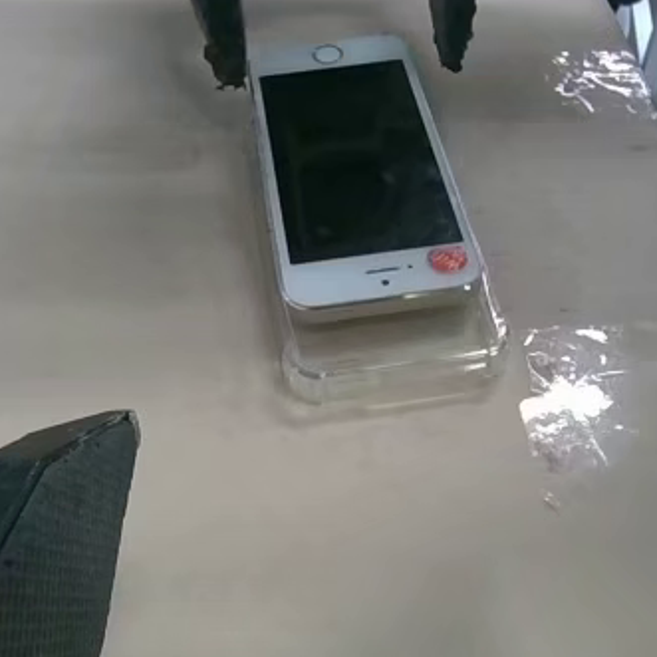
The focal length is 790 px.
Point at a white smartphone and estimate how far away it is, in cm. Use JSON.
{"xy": [366, 215], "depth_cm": 21.8}
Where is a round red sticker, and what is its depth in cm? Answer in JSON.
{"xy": [445, 259], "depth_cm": 20.8}
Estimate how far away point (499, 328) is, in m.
0.208
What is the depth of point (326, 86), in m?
0.246
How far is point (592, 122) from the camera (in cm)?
26.3
